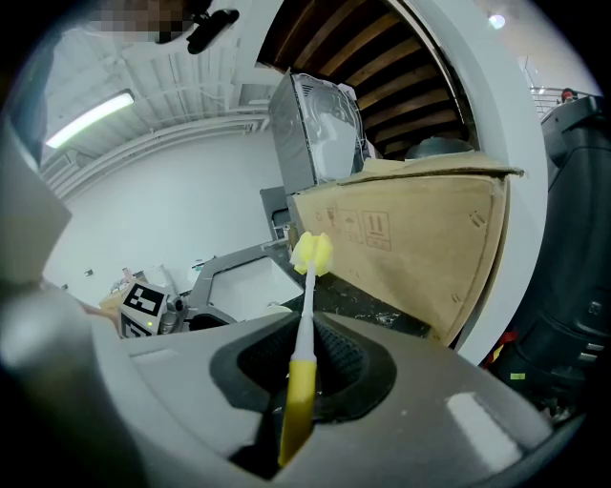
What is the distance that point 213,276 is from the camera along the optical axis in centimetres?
59.9

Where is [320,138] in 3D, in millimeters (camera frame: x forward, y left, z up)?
(760, -77, 617)

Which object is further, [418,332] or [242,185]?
[242,185]

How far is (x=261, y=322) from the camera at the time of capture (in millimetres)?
83

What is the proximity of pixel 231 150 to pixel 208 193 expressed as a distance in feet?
2.791

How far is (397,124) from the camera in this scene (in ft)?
4.493

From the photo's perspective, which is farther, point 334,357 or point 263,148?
point 263,148

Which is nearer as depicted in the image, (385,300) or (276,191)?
(385,300)

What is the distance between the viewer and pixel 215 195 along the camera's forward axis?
6.859 feet

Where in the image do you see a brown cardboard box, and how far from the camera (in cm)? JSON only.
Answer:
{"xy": [410, 238], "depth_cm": 17.7}

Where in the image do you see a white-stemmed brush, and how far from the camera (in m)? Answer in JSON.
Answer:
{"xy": [308, 299], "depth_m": 0.133}

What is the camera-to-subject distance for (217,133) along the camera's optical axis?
1815 millimetres

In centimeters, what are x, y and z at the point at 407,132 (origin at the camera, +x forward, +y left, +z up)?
(133.8, -125.8, 137.6)

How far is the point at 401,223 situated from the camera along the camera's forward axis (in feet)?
0.592

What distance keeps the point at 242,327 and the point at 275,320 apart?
24 millimetres

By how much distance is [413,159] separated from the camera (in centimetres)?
79.5

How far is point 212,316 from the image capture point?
20.4cm

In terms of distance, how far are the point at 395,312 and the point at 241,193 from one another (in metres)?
2.609

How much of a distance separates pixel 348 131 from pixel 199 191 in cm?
234.9
